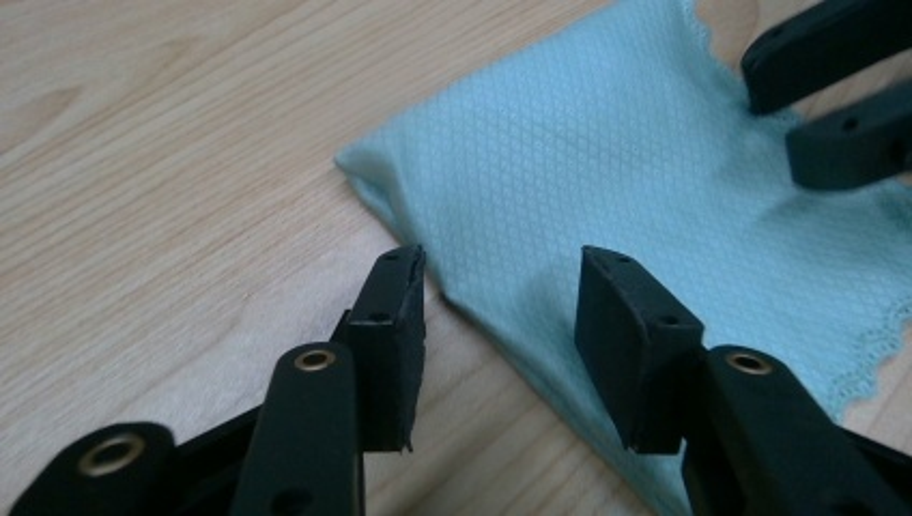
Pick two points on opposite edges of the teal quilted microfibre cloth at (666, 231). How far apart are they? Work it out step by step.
Physical size ≈ 12.3 cm
Opposite edges: (503, 60), (839, 411)
Size in the image = √((839 − 503)² + (411 − 60)²) = 486 px
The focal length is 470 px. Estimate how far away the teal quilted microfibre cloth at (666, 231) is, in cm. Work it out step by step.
Depth = focal length × physical size / size in the image = 470 × 12.3 / 486 = 11.9 cm
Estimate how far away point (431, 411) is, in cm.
10.3
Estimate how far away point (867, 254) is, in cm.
12.4
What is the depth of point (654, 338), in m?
0.068
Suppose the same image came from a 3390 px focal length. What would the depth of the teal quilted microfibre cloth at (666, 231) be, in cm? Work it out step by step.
Depth = focal length × physical size / size in the image = 3390 × 12.3 / 486 = 85.8 cm
